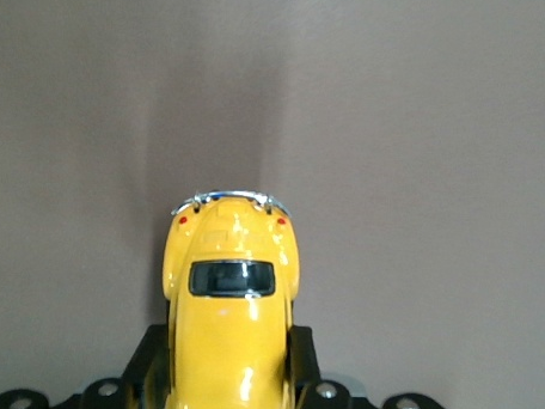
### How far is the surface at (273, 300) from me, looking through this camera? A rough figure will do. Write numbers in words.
Fourteen centimetres.

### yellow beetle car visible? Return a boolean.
True

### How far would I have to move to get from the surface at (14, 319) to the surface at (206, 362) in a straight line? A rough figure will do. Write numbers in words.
Eleven centimetres.

